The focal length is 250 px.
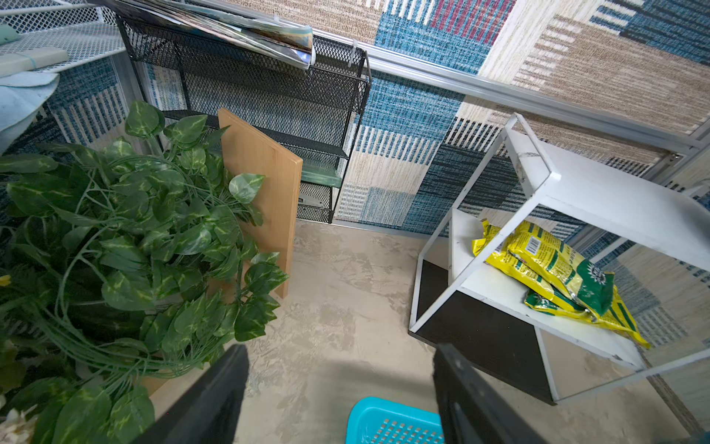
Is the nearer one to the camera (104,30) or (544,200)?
(544,200)

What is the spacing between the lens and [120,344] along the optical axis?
22.3cm

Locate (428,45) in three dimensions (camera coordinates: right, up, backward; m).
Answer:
(0.155, 0.288, -0.447)

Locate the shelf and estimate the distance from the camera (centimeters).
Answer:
(614, 200), 29.9 centimeters

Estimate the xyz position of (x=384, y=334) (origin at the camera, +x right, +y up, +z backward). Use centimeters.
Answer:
(8.2, -22.0, -49.0)

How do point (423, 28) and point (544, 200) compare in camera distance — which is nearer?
point (544, 200)

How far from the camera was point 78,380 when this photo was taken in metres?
0.21

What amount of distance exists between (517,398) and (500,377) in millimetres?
38

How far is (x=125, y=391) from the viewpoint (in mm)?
219

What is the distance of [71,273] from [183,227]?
86 millimetres

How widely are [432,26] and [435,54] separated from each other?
0.04 m

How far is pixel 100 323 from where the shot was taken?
0.22 m

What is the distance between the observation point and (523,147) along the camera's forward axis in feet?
1.15

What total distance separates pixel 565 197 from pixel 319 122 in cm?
43.6

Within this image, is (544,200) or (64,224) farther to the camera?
(544,200)

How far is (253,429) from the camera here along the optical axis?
34.9 centimetres

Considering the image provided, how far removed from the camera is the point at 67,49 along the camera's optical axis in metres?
0.28

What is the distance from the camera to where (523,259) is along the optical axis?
39.0cm
